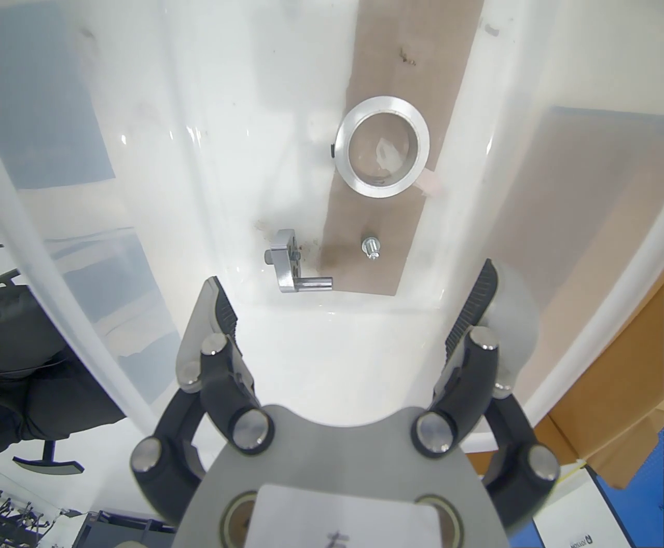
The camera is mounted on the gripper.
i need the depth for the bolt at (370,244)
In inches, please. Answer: 6.4
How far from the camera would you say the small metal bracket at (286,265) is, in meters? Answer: 0.149
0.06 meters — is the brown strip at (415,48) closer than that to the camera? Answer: No.
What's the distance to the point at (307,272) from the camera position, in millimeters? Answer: 180
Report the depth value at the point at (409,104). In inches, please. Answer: 4.7
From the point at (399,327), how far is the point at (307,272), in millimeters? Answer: 97
